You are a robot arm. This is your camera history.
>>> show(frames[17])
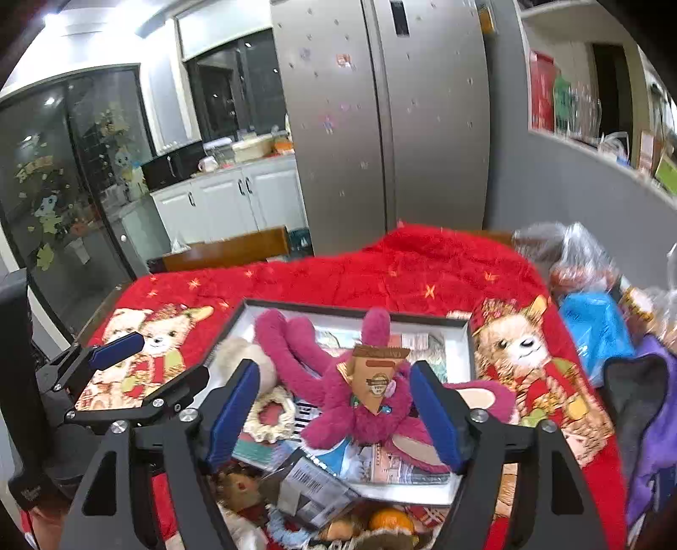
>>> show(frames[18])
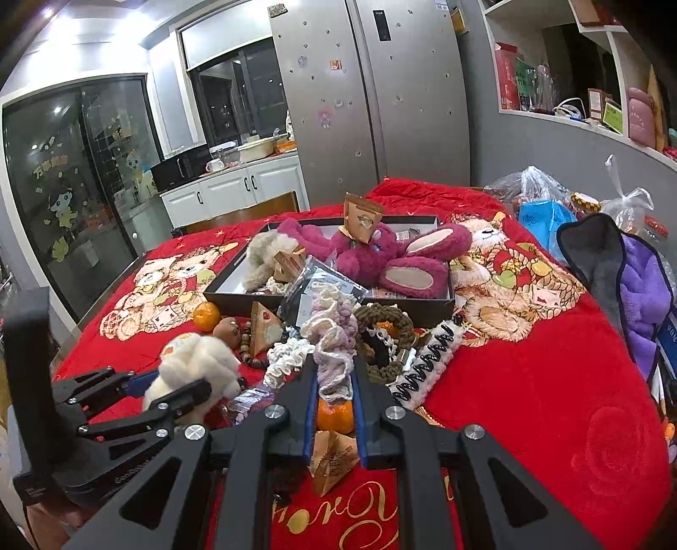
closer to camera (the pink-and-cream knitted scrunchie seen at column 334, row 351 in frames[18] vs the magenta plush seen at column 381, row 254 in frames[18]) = The pink-and-cream knitted scrunchie.
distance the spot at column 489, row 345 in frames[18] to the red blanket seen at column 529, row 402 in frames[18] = 7.6 cm.
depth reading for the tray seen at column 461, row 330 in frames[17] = 29.0 cm.
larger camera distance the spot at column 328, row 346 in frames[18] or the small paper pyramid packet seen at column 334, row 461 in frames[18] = The small paper pyramid packet seen at column 334, row 461 in frames[18].
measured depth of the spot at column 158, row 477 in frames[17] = 19.7 cm.
